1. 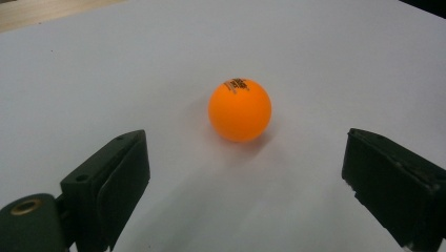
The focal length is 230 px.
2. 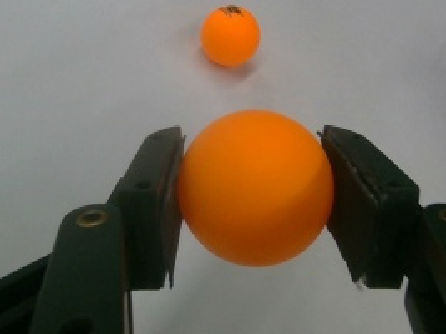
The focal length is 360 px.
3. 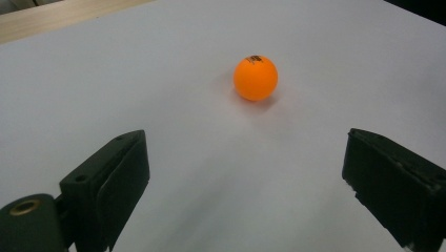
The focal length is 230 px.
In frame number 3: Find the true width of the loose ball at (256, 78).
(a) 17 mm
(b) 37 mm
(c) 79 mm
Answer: (b)
